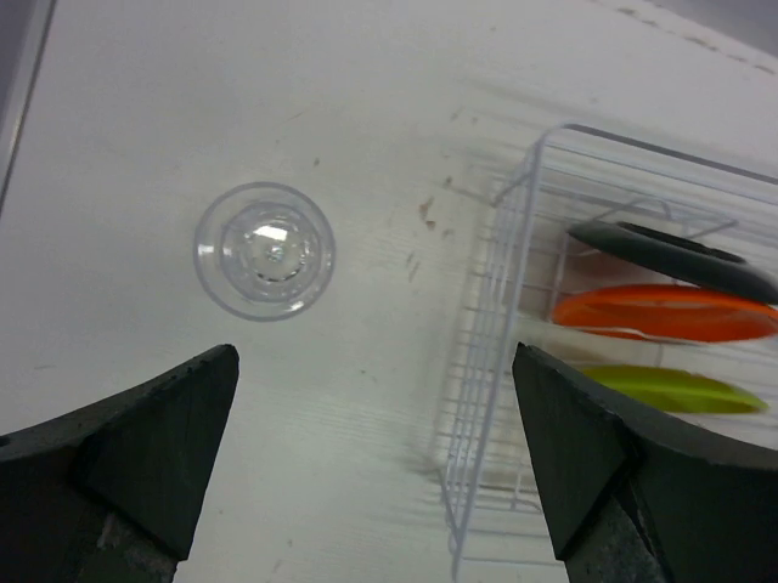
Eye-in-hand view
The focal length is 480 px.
Prompt: Would tapping the black plate near (678,258) from the right move it closer to the middle of the image?
Response: Yes

Prompt: Suppose a robot drags the lime green plate near (669,389) a little to the left. Relative to the image, is that toward the centre or away from the centre?
Response: Toward the centre

